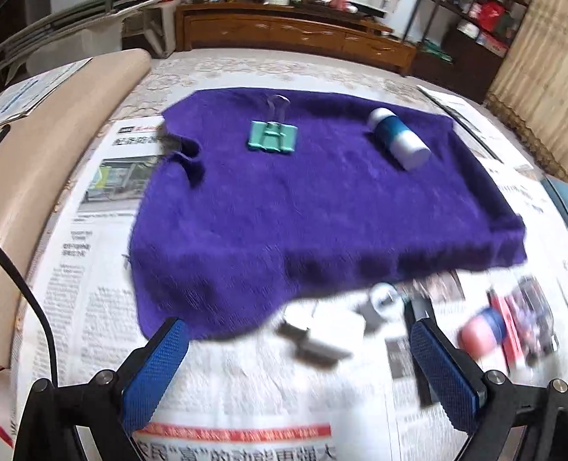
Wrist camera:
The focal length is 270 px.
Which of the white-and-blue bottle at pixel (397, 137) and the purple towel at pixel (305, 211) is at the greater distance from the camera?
white-and-blue bottle
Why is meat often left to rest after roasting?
So it keeps more of its juices
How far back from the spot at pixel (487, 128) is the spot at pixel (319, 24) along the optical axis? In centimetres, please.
104.7
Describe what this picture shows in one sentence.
A gripper with blue pads reaches over a surface covered in newspaper, where a purple cloth holds a binder clip and a small bottle, with several other small items lying in front of it.
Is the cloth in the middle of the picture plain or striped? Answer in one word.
Plain
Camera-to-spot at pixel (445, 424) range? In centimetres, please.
12.3
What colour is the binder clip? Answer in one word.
Green
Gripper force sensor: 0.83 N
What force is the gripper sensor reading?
0.83 N
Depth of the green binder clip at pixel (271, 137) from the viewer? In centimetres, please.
24.4
